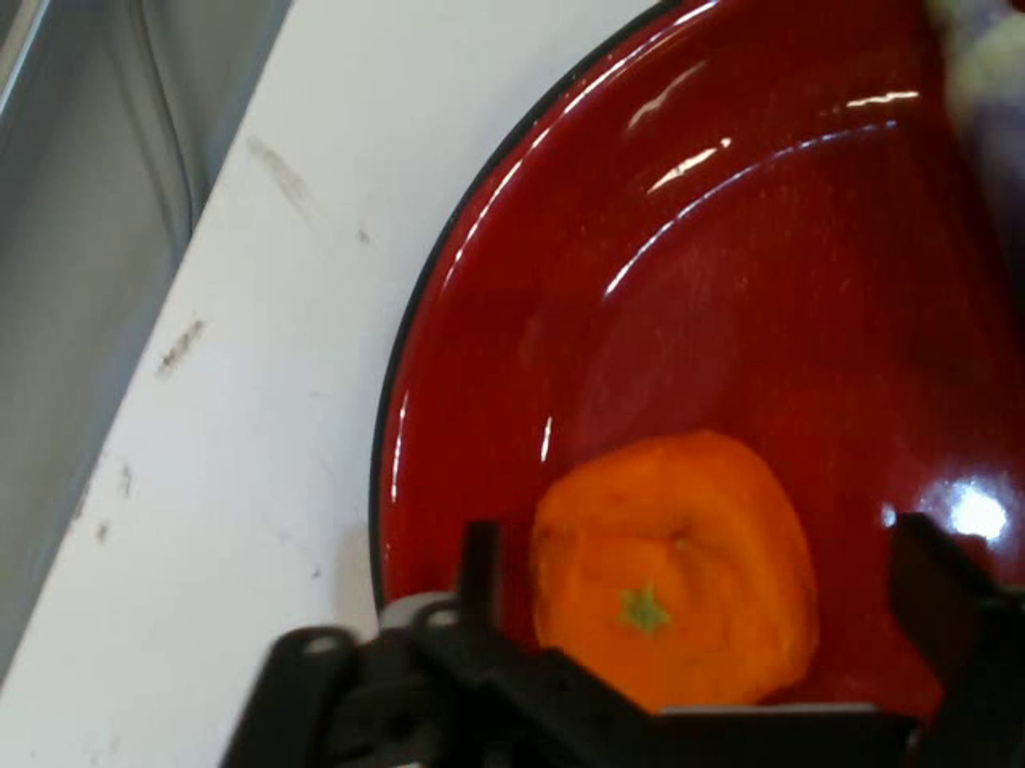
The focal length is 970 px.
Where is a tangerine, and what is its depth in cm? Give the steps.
Position in the image: (675, 568)
Endpoints: (531, 583), (811, 559)
Size in the image = sqrt((811 - 531)^2 + (583 - 559)^2) = 281 px
Actual size ≈ 6.2 cm
Depth = focal length * actual size / size in the image = 970 * 6.2 / 281 = 21.4 cm
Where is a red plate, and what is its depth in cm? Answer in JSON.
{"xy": [753, 288], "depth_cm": 23.4}
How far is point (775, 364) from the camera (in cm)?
23.2
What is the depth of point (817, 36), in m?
0.21
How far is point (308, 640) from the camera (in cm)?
12.3
